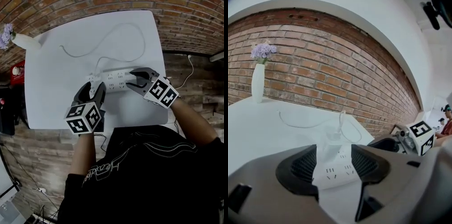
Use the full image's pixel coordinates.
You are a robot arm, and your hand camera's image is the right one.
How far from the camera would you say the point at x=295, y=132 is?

About 20.9 centimeters.

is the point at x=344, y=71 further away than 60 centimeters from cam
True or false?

False.

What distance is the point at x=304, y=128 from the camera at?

About 24.6 centimeters.

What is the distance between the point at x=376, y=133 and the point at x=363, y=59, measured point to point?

About 90.6 centimeters.

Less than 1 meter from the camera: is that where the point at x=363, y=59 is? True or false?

True.

